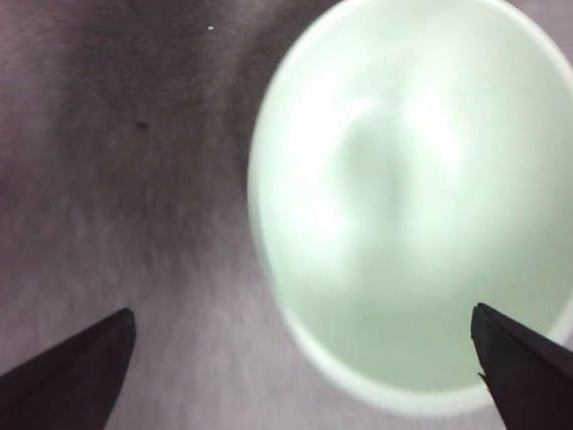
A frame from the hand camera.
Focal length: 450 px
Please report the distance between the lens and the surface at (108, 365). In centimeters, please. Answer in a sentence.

The distance between the lens and the surface at (108, 365) is 11.0 cm.

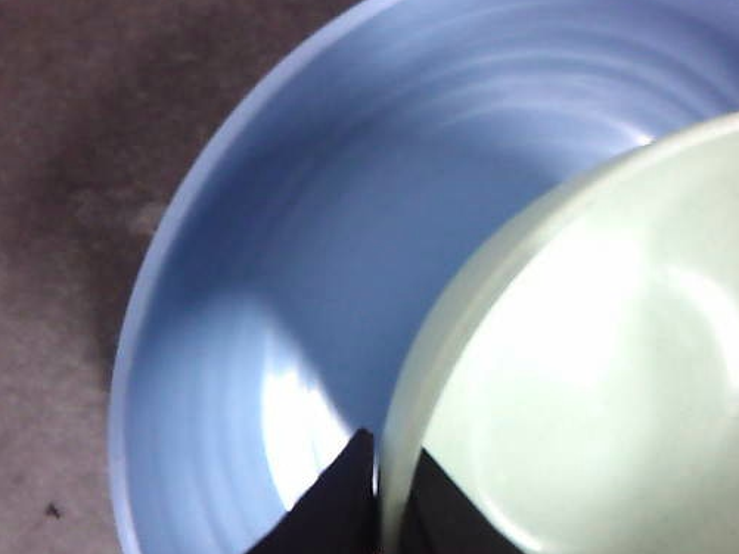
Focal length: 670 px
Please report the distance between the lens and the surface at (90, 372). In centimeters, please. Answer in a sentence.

The distance between the lens and the surface at (90, 372) is 15.2 cm.

